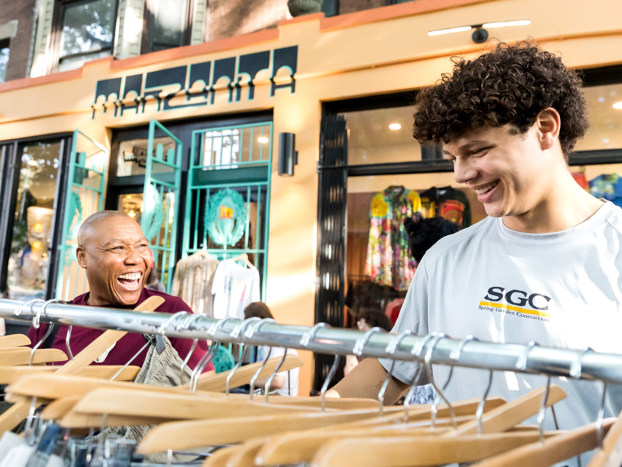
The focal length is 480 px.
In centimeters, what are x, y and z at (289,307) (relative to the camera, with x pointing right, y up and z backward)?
(-20, -69, -440)

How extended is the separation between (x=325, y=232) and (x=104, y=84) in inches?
134

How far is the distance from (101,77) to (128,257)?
4712 millimetres

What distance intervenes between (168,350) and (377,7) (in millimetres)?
4500

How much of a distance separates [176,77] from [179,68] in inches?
3.9

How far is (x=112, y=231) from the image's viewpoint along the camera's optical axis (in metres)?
1.86

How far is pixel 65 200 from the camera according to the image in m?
5.85

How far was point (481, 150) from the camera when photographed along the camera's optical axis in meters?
1.14

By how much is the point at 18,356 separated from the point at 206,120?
4488 mm

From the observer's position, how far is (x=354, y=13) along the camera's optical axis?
14.7 feet

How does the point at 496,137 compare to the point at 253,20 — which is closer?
the point at 496,137

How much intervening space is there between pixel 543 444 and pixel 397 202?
3.73m

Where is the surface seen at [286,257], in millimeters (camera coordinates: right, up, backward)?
(-234, -221, -4468)

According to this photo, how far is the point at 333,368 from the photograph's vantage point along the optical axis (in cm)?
72

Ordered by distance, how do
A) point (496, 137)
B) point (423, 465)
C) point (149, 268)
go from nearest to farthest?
point (423, 465), point (496, 137), point (149, 268)

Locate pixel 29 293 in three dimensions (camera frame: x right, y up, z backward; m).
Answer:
(-3.54, -0.75, -5.94)

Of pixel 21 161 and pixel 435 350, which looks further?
pixel 21 161

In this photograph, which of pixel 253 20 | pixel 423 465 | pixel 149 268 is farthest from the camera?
pixel 253 20

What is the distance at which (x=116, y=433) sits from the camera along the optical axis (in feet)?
3.56

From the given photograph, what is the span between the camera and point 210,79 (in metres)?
5.11

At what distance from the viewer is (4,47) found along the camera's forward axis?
8.10m

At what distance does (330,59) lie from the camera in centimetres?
458

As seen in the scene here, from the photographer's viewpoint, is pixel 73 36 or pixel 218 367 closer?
pixel 218 367
